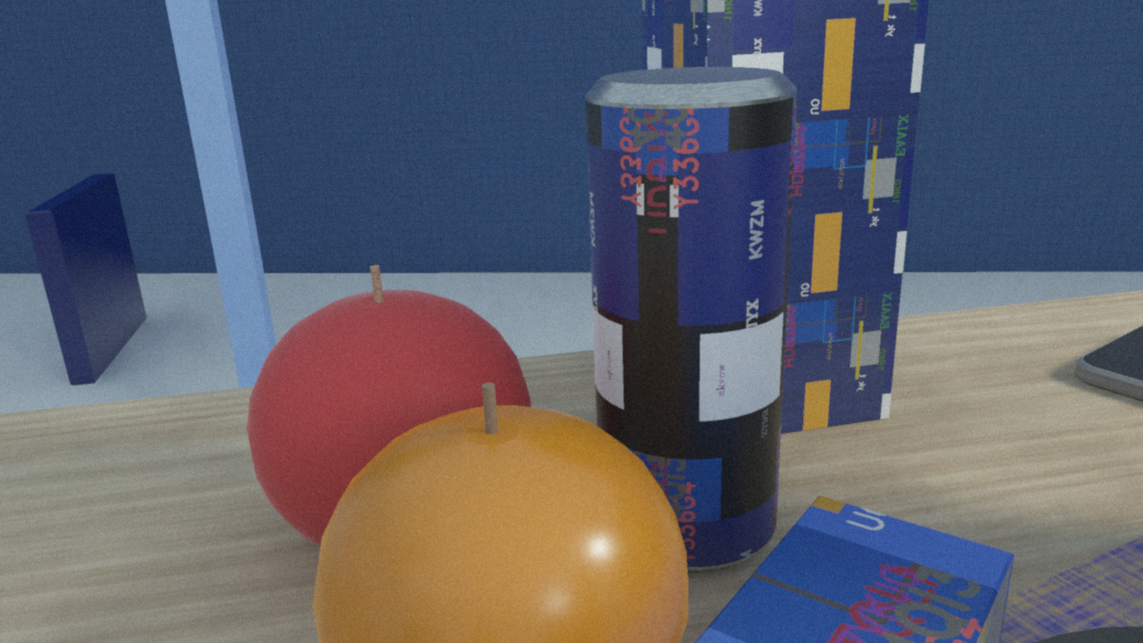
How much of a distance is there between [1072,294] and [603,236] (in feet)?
7.725

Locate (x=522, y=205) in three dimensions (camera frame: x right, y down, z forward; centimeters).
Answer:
(-13.9, -33.0, 250.5)

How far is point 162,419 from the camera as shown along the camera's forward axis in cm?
35.5

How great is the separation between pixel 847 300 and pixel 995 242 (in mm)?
2328

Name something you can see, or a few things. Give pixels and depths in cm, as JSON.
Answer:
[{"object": "can", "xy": [695, 289], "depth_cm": 21.4}]

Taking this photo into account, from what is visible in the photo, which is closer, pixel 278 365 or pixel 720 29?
pixel 278 365

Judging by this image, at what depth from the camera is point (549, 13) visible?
2310 millimetres

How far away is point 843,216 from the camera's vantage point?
0.296 m

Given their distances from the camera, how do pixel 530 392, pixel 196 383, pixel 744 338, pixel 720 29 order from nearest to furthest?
pixel 744 338 < pixel 720 29 < pixel 530 392 < pixel 196 383

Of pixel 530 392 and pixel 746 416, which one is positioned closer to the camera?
pixel 746 416

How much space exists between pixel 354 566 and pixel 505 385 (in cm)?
8.9

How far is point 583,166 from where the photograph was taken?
8.014ft

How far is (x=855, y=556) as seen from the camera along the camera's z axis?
0.198 metres

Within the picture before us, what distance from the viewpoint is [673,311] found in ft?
0.711

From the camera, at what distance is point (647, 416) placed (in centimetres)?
23.0

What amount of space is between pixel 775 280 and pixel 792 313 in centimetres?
8.7

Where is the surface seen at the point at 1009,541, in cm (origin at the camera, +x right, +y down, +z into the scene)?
(12.7, 6.4, 25.5)

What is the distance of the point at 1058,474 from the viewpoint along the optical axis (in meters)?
0.288
